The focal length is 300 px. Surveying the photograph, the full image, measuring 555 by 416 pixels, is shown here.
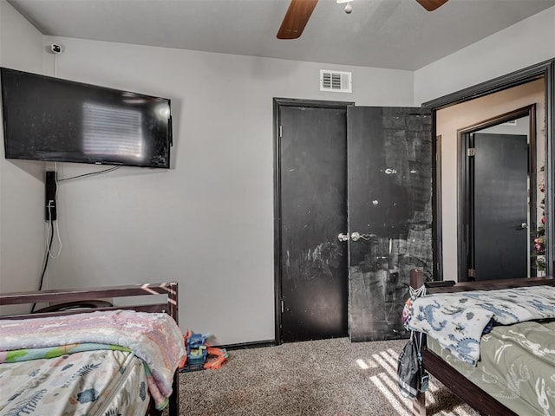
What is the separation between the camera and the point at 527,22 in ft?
6.61

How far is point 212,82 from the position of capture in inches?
98.0

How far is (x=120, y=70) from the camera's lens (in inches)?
90.9

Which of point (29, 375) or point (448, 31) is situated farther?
point (448, 31)

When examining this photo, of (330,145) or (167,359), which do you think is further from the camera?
(330,145)

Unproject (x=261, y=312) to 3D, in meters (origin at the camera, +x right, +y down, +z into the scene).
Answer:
(-0.14, 0.90, 2.59)

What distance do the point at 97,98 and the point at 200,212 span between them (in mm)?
1077

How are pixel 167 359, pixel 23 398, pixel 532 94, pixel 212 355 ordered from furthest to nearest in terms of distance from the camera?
pixel 532 94
pixel 212 355
pixel 167 359
pixel 23 398

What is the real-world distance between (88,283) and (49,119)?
1.19 m

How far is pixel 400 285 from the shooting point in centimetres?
267

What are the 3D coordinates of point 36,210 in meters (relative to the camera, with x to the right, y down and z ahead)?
(-1.66, 0.01, 2.07)

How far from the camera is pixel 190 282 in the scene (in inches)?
96.3

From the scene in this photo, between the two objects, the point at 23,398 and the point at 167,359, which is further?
the point at 167,359

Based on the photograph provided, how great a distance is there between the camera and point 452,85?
2.54 metres

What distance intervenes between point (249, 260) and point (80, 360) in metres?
1.67

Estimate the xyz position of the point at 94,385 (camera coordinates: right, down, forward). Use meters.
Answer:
(-0.51, 0.49, 0.84)

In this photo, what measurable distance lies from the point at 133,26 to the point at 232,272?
1.96m

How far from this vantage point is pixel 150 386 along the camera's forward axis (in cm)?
110

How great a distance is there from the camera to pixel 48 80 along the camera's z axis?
73.7 inches

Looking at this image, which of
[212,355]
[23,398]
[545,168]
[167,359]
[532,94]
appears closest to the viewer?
[23,398]

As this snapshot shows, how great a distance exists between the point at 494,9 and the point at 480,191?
2.04m

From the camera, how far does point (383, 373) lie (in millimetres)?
2094

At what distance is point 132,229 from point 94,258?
1.10 ft
